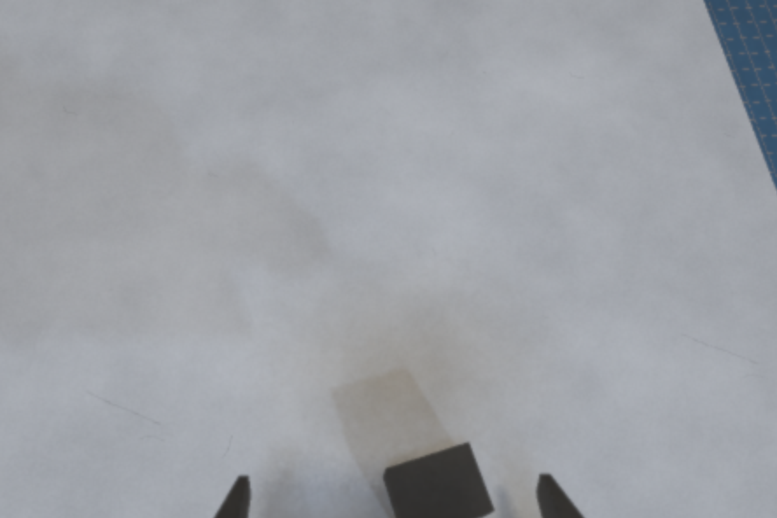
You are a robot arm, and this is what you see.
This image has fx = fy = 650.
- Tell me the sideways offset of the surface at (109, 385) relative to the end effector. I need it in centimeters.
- left 8.4 cm
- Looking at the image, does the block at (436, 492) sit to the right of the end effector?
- yes
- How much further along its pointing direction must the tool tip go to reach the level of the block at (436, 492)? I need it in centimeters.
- 2.4 cm
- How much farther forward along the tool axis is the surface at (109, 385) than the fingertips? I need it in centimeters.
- 6.2 cm
